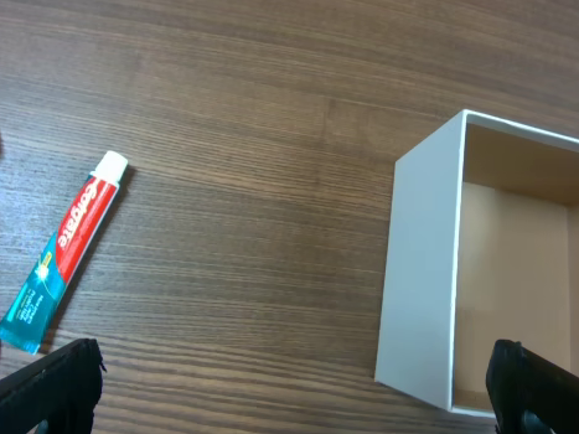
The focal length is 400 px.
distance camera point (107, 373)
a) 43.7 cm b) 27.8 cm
b
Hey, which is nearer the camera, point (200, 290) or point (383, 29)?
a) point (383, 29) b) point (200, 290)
b
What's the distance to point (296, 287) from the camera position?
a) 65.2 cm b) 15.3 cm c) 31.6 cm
c
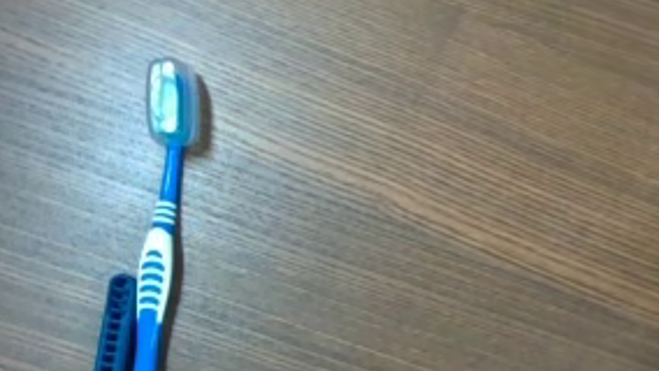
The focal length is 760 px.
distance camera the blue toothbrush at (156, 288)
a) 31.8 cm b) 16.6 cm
a
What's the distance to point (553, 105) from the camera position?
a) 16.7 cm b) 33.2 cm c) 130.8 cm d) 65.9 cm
b
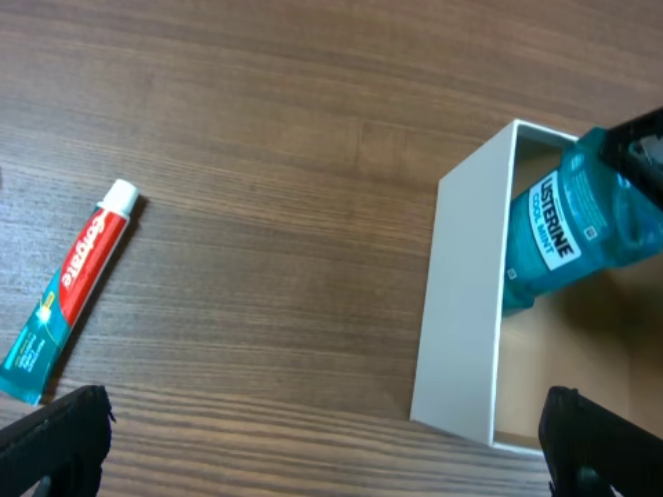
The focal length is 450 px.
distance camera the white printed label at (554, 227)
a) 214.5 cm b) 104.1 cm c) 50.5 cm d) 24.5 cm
d
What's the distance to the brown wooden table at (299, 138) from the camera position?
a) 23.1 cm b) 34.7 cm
b
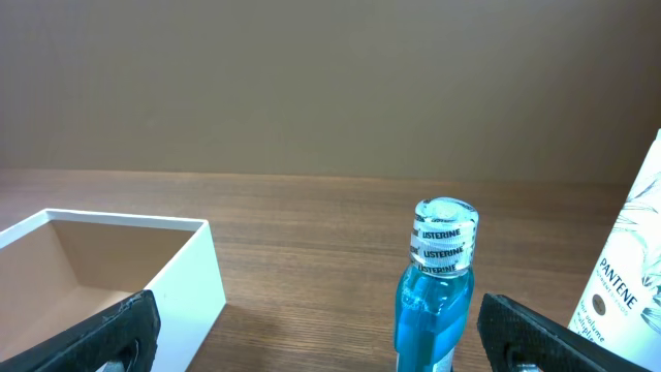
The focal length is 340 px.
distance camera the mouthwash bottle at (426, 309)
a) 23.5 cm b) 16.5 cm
b
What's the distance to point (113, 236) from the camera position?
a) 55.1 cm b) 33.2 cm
b
